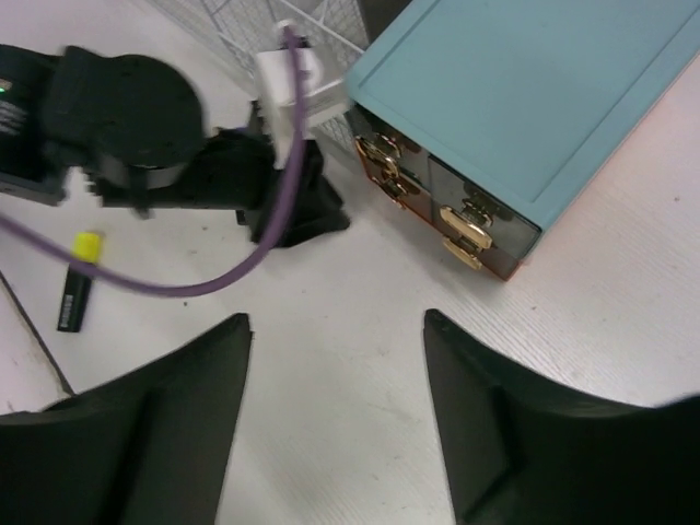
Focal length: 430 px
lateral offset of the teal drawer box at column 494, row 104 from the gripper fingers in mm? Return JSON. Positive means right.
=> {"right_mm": 92}
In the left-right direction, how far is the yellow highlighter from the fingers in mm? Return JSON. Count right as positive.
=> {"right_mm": -274}
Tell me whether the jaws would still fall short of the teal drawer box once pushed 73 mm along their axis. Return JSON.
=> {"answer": true}
